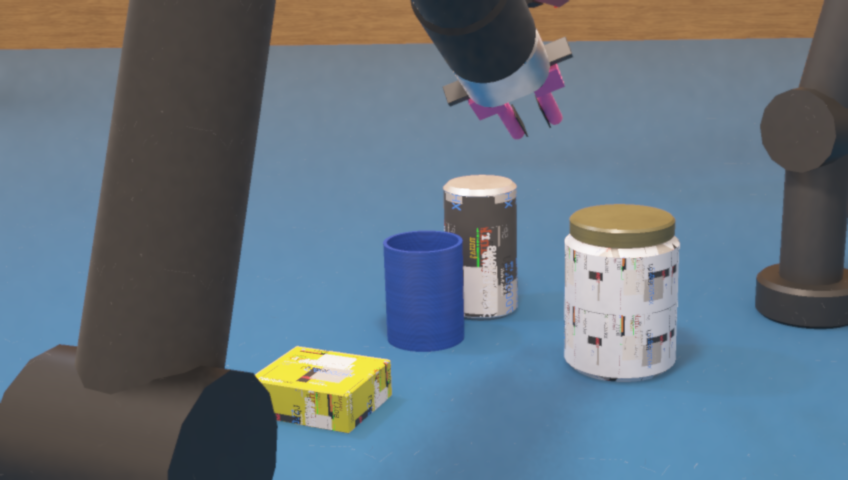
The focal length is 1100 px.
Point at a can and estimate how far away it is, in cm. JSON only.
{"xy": [485, 242], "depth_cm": 97.2}
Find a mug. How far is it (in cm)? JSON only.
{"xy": [424, 290], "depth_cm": 91.3}
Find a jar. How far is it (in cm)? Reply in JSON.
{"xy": [621, 292], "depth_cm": 83.0}
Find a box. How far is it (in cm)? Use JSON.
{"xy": [326, 388], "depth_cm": 78.8}
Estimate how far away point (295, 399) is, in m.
0.795
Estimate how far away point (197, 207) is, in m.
0.385
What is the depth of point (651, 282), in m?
0.830
